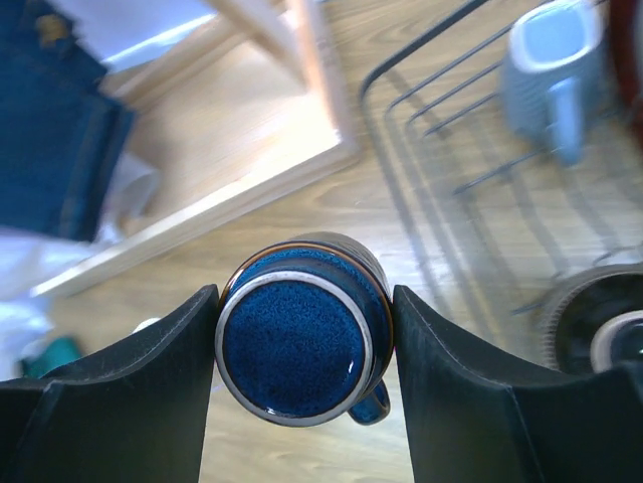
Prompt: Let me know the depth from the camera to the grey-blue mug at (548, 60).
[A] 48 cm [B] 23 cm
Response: B

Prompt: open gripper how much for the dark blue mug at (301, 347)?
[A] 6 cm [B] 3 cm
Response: A

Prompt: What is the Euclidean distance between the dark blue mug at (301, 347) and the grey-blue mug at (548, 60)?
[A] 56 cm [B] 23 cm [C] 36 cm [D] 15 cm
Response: B

